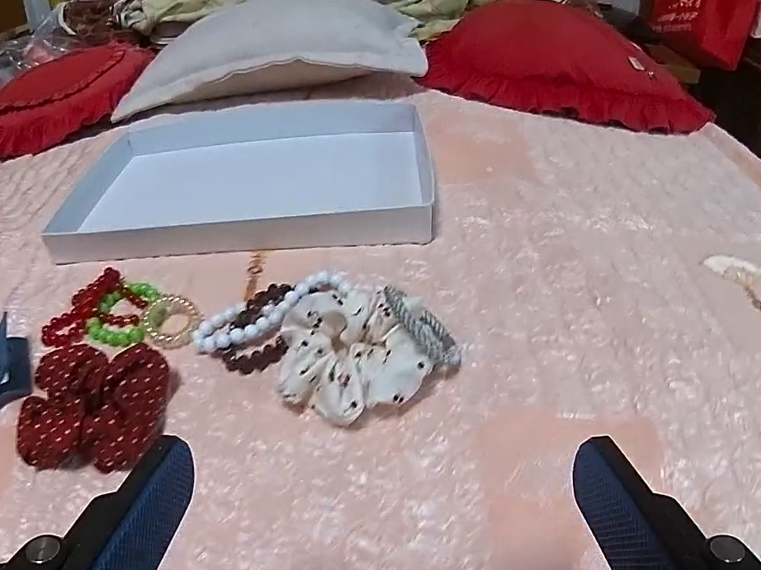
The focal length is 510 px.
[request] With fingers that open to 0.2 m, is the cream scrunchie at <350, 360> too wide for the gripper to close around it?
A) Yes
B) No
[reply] B) No
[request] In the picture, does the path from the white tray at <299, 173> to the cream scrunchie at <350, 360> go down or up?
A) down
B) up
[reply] A) down
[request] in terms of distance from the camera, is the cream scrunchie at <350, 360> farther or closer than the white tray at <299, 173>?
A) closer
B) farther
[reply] A) closer
